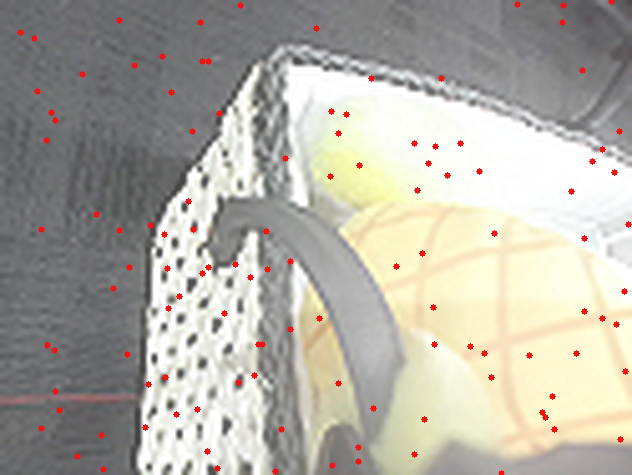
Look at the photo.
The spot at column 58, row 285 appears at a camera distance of 54.9 cm.
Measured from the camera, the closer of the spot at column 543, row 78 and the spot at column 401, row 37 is the spot at column 401, row 37.
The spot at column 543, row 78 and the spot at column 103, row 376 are 124.6 cm apart.
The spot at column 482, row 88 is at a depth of 107.4 cm.
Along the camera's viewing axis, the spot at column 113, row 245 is 59.2 cm out.
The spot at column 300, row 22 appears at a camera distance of 81.2 cm.
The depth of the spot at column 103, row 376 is 56.3 cm.
